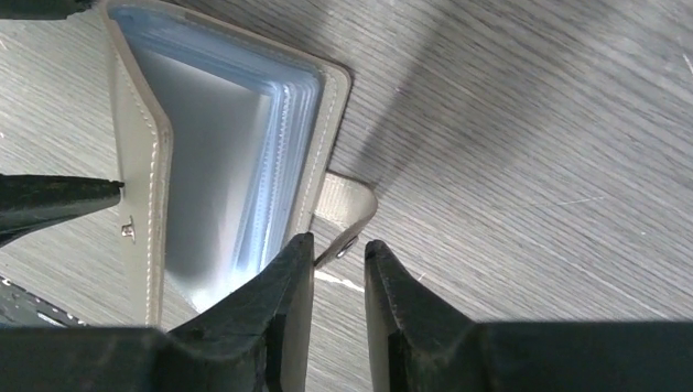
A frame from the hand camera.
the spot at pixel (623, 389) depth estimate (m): 0.032
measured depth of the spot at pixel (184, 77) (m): 0.136
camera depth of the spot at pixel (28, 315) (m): 0.315
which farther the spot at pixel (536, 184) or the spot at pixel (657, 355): spot at pixel (536, 184)
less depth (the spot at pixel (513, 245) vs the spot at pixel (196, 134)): spot at pixel (196, 134)
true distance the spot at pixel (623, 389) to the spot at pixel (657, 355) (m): 0.004
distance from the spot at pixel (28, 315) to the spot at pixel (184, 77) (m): 0.268
